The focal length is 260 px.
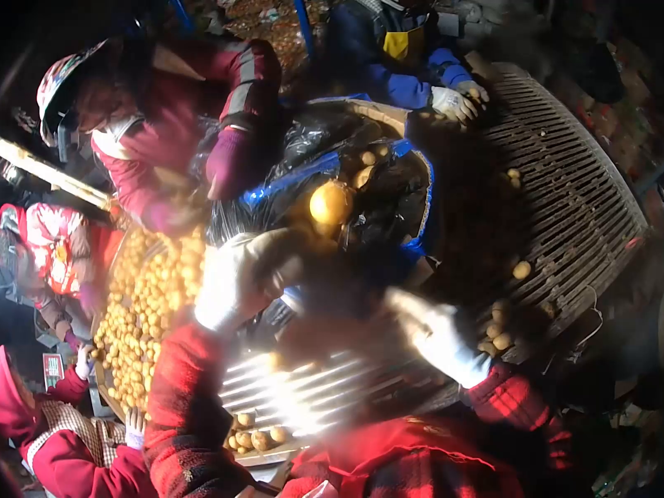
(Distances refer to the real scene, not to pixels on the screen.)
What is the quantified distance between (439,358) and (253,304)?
22.9cm

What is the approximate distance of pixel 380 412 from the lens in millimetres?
483

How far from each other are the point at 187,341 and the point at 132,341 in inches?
30.29

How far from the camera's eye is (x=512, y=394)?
0.736ft

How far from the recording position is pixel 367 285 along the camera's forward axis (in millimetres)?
345

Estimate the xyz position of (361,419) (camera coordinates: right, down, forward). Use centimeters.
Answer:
(6.4, 38.6, 48.4)

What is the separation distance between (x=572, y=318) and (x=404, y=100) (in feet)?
2.41

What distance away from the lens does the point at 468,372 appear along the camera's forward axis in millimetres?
258

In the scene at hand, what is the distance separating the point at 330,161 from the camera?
40.4 cm

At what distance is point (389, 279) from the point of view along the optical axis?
0.34 metres

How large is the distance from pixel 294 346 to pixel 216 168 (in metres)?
0.33

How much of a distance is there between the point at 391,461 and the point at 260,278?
22.8 cm

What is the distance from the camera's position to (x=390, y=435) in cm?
23.4

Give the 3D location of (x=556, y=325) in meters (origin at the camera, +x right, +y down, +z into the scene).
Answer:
(0.520, 0.162, 0.401)

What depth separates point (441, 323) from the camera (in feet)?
0.90

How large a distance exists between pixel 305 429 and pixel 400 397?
0.24 meters

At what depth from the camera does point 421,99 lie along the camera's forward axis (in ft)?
1.97

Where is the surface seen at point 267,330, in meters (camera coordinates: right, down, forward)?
(-0.107, 0.131, 0.396)
